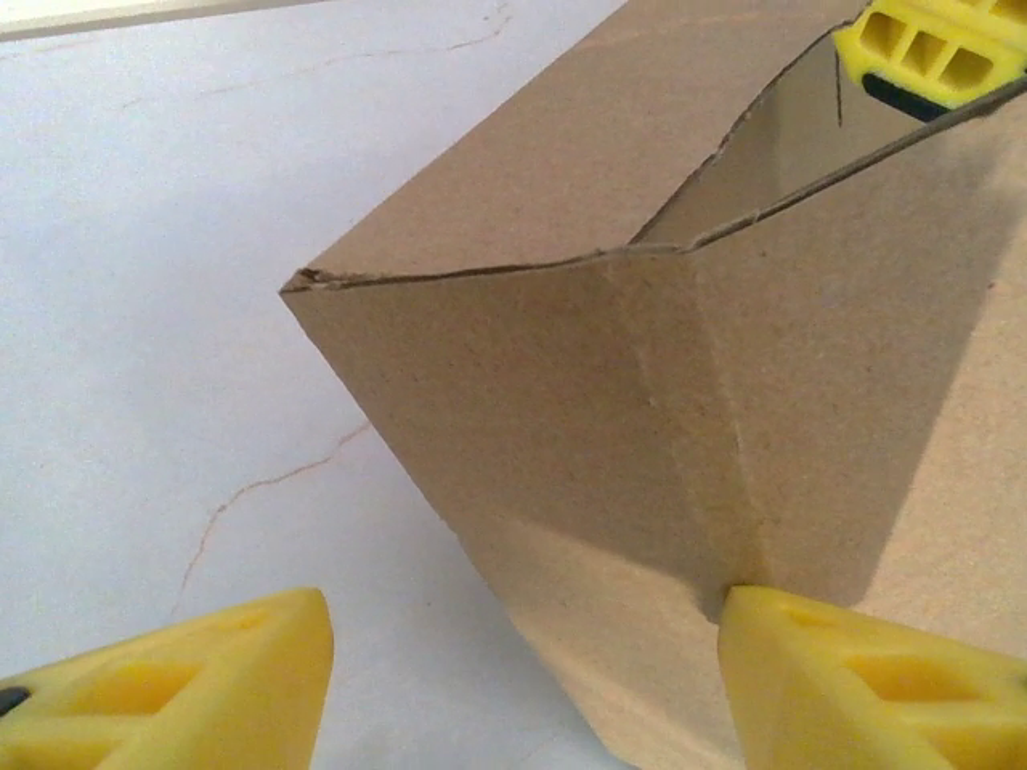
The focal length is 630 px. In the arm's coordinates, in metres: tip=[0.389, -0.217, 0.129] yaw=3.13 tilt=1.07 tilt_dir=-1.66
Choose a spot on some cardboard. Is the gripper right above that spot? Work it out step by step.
Cardboard: pixel (676, 361)
Where the gripper would land: (472, 720)
Gap right in the image: about 0.012 m
Gap up in the image: about 0.019 m
Image right, in the arm's axes = (cos(yaw), sin(yaw)) = (cos(3.13), sin(3.13)) = (-1.000, 0.012)
Image up, in the arm's axes = (-sin(yaw), cos(yaw)) = (-0.012, -1.000)
Move = gap right * image right + gap up * image up = 0.012 * (-1.000, 0.012) + 0.019 * (-0.012, -1.000) = (-0.012, -0.019) m
Goal = tip + move = (0.389, -0.217) + (-0.012, -0.019) = (0.377, -0.236) m
Distance to move = sqrt((-0.012)^2 + (-0.019)^2) = 0.022 m
Lined up (within 0.02 m)? 0.022 >= 0.02, so no
